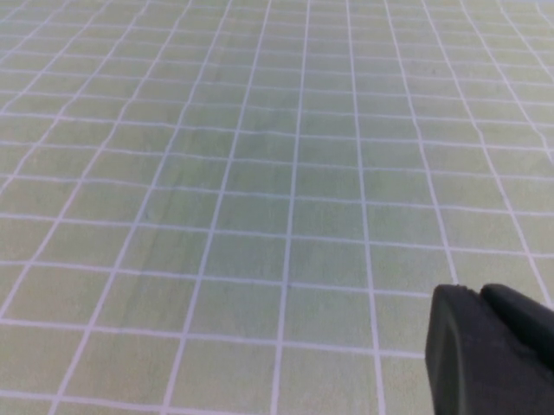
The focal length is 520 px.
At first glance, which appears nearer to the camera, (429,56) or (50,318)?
(50,318)

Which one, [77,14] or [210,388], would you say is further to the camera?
[77,14]

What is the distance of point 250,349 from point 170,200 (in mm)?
136

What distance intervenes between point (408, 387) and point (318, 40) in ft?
1.419

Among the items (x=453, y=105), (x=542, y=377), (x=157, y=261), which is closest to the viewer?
(x=542, y=377)

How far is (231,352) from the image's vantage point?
26.5cm

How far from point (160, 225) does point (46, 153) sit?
0.128m

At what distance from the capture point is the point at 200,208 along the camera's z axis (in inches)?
13.90

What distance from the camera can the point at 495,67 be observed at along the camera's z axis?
539 mm

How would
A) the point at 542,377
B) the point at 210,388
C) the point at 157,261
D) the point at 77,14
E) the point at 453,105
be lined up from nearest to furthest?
the point at 542,377, the point at 210,388, the point at 157,261, the point at 453,105, the point at 77,14

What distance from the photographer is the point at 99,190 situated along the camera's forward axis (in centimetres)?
36.6

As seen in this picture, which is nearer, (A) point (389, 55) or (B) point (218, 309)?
(B) point (218, 309)

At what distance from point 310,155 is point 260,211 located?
0.080m

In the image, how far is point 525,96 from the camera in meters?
0.490

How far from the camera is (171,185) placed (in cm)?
37.3

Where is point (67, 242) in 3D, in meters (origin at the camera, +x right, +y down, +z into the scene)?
(-0.127, 0.017, 0.325)

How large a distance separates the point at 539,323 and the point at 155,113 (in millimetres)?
403

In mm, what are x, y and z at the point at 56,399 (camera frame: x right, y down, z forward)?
(-100, 85, 243)

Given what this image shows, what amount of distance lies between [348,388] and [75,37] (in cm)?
49.0

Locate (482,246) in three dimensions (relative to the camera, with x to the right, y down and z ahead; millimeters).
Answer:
(131, 20, 331)

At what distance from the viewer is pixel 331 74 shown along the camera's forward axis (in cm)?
51.6

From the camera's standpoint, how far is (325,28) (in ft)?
2.000

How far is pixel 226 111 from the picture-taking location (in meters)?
0.456
